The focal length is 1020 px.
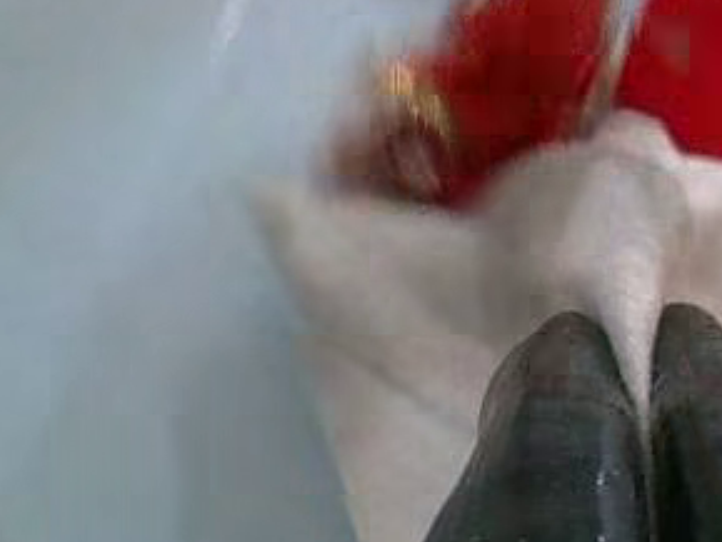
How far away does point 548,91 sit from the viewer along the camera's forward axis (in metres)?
0.144

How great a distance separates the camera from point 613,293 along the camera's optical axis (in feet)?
0.295

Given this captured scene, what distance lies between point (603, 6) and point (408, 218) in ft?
0.141

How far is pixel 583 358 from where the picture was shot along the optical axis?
0.256ft

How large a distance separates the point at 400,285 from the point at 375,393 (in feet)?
0.046

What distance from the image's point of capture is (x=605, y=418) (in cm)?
7.0

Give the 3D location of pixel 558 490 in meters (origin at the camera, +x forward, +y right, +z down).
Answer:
(0.063, 0.012, 0.014)

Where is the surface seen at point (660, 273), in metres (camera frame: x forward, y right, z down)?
(0.098, 0.030, 0.000)

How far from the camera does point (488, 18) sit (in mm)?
146

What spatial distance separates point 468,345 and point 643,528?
2.38 inches

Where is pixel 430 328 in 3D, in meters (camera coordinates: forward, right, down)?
(0.128, 0.009, 0.007)

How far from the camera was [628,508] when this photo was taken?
0.063 meters

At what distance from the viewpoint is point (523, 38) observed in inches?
5.66

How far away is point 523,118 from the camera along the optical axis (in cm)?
14.5

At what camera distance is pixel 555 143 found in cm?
14.2
